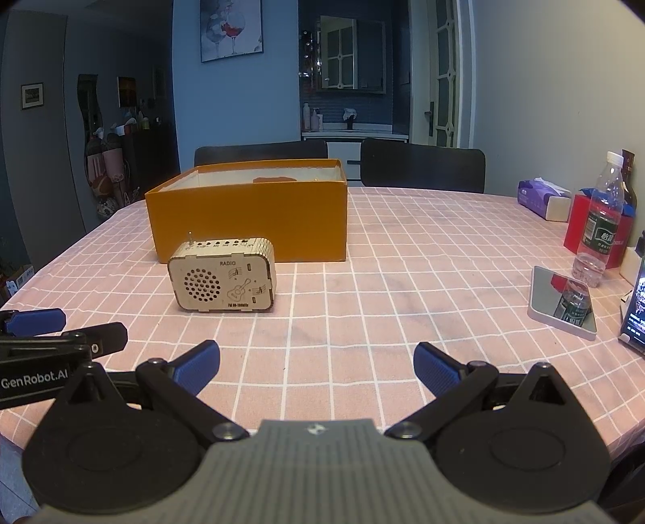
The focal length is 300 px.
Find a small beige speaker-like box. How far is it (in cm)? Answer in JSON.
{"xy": [213, 275], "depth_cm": 29.5}
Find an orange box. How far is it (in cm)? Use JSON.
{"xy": [290, 202], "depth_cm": 36.9}
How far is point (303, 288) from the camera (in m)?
0.358
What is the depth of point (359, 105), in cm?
224.8
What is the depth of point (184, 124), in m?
1.813
